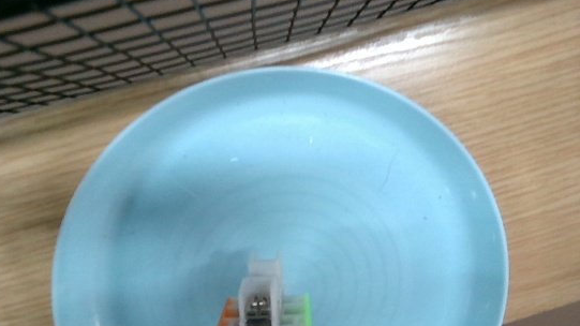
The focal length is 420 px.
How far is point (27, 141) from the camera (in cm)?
16.4
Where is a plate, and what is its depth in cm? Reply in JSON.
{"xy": [316, 167], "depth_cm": 17.7}
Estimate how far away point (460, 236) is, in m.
0.189
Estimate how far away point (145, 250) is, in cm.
17.6
